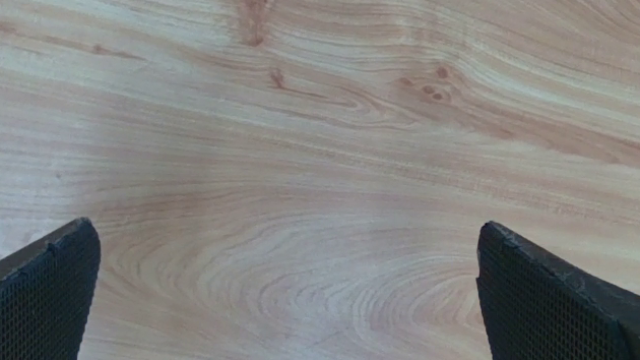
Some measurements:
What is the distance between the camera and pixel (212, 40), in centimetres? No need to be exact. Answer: 28 cm
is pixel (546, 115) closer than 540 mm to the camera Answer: Yes
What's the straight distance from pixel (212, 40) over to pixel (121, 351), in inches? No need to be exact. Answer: 5 in
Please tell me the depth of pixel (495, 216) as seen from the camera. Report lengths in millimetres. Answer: 315 mm
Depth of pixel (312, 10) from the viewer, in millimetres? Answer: 292 mm
